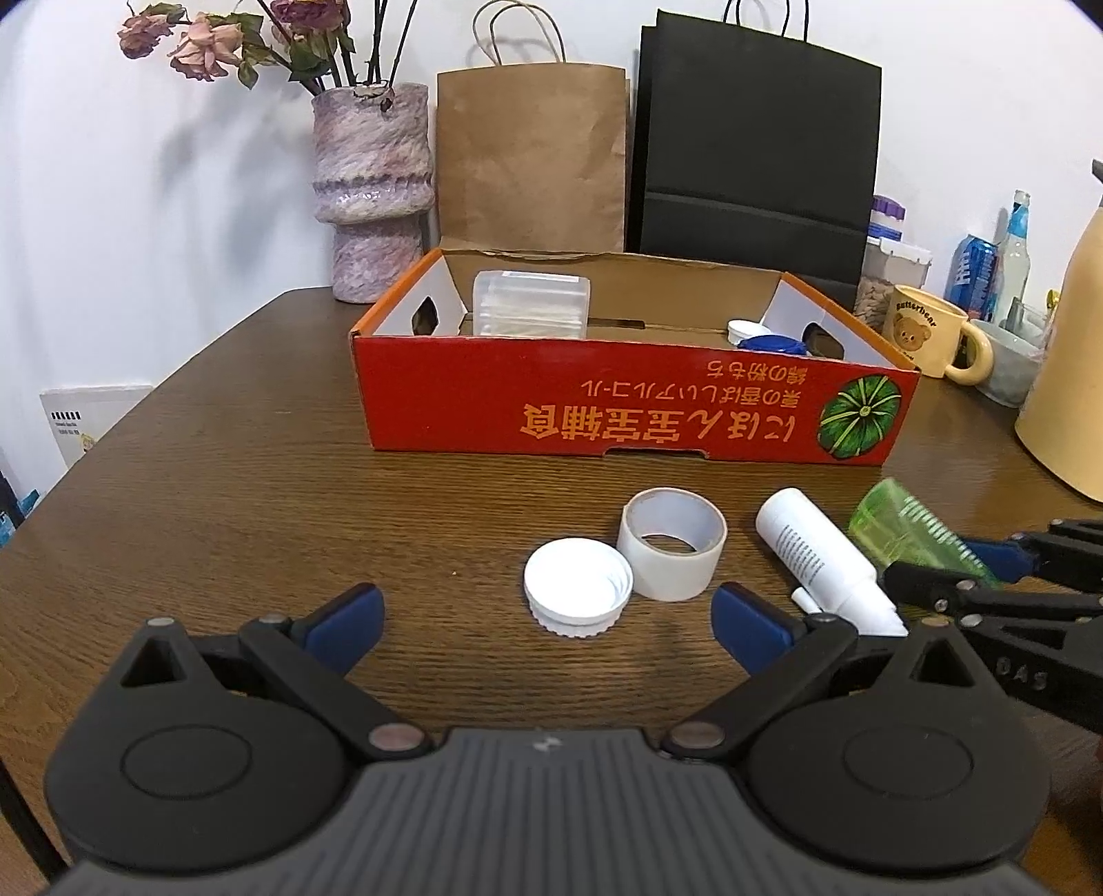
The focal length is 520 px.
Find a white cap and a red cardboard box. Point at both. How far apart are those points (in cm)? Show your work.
White cap: pixel (578, 586), depth ~ 18.8 cm
Red cardboard box: pixel (621, 414), depth ~ 26.9 cm
Offset in the image plane ~ 7.6 cm
Depth offset = 26.9 - 18.8 = 8.1 cm
Total distance = sqrt(offset in the image plane**2 + depth offset**2) = sqrt(7.6**2 + 8.1**2) = 11.1 cm
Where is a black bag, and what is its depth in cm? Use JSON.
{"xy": [755, 152], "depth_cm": 41.5}
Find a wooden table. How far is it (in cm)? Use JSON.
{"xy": [242, 497], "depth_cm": 24.6}
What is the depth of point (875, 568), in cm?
19.8
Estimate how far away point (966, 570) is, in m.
0.162
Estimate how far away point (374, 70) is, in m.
0.370
